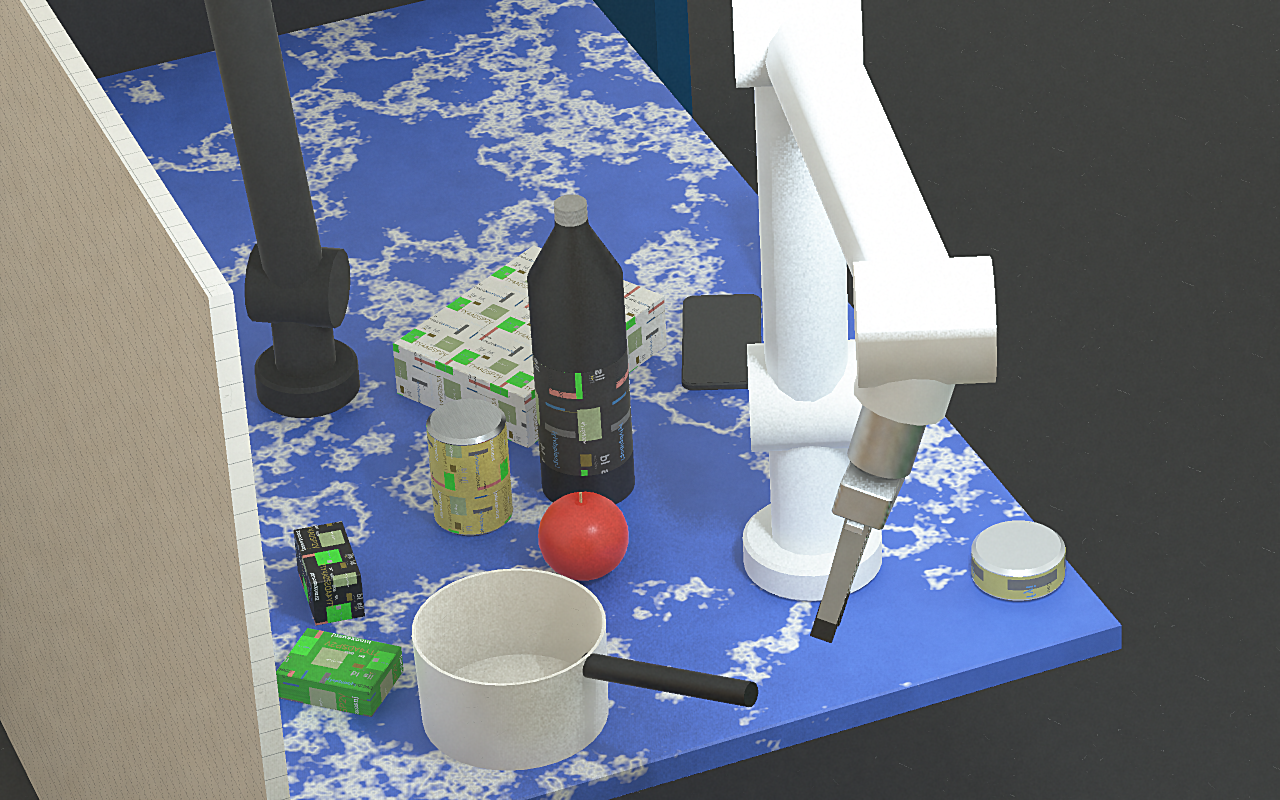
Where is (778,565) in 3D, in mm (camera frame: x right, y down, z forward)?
(125, 150, 4318)

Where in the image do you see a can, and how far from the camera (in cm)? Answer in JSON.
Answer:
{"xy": [1018, 560], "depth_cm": 430.7}

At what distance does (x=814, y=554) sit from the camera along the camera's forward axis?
4.327 metres

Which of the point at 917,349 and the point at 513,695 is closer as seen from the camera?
the point at 917,349

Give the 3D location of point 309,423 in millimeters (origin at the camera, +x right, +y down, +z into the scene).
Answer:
(-319, 23, 4606)

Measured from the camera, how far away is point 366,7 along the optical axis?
526.4cm

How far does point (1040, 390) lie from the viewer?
570.4 centimetres

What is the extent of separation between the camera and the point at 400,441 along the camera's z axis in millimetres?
4573

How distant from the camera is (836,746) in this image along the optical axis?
16.915ft

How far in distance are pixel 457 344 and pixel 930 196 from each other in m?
1.590

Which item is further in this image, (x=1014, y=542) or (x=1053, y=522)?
(x=1053, y=522)

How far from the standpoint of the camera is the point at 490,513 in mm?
4424

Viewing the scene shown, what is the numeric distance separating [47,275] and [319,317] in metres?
0.326

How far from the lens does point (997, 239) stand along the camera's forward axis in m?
5.988

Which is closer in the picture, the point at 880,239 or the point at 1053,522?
the point at 880,239

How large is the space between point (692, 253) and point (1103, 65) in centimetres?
163.4

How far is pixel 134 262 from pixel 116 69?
1270 millimetres

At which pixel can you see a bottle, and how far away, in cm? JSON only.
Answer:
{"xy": [580, 361], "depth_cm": 437.0}

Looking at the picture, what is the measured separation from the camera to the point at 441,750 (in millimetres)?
4172
